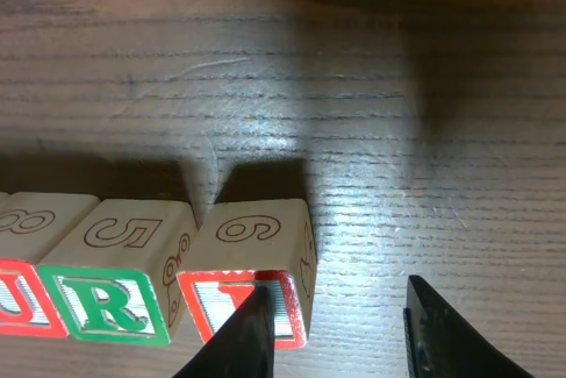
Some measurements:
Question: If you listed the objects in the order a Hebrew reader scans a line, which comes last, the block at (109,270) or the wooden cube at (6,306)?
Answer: The wooden cube

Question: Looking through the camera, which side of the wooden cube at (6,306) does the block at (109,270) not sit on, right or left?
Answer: Left

